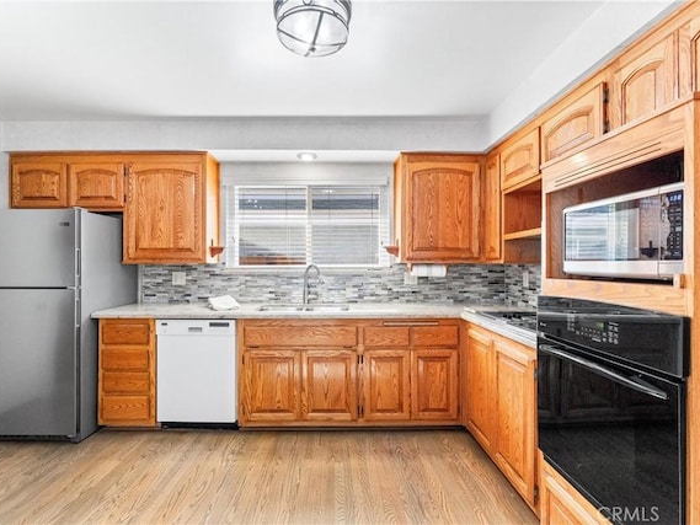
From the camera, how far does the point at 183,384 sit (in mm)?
3127

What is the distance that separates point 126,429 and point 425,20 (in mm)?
3258

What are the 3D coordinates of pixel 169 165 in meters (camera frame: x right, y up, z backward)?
(-1.41, 0.76, -3.40)

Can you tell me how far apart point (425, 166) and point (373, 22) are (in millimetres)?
1561

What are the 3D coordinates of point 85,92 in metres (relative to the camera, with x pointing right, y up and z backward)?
(-1.72, 1.10, -2.81)

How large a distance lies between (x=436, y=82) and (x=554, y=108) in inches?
27.6

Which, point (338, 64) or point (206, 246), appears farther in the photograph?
point (206, 246)

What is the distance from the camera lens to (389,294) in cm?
383

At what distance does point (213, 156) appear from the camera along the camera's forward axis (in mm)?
3555

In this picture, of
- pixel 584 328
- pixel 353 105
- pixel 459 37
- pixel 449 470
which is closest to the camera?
pixel 584 328

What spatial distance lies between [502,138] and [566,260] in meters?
1.82

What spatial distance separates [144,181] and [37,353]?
144 centimetres

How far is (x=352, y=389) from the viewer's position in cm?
316

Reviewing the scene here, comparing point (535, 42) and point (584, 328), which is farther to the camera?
point (535, 42)

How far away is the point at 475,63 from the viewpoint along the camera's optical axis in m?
2.48

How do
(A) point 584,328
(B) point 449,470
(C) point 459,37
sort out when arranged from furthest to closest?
(B) point 449,470
(C) point 459,37
(A) point 584,328

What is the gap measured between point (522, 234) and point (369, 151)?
130cm

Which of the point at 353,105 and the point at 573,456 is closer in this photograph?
the point at 573,456

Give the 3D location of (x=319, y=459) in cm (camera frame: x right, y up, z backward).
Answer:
(-19, -122, -273)

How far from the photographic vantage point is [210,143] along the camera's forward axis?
3417 mm

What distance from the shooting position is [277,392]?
10.3 ft

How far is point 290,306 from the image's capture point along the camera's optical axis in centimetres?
370

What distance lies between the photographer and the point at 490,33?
216cm
